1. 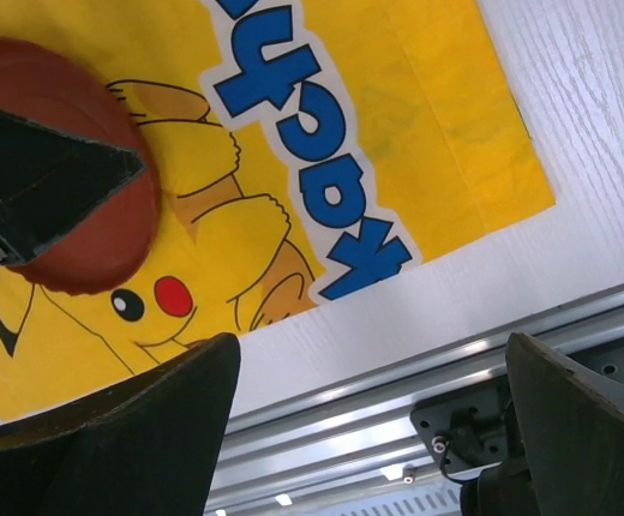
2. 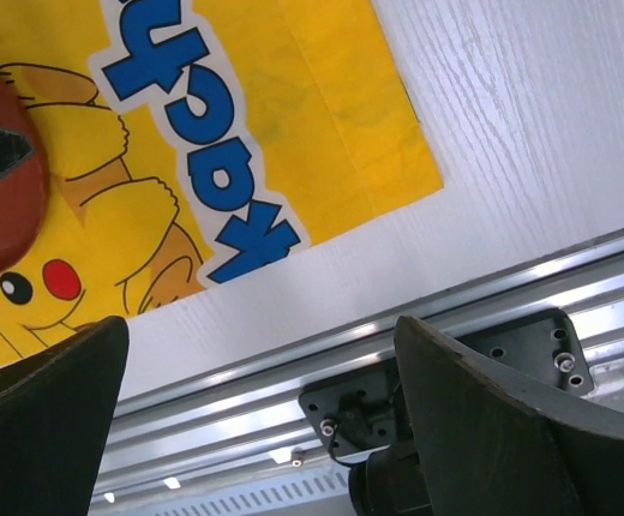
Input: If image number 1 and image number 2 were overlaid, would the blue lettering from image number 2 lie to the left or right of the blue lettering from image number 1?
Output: Left
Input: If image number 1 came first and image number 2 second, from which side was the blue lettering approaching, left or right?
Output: Right
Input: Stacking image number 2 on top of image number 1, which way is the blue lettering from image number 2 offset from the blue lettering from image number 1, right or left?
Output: Left
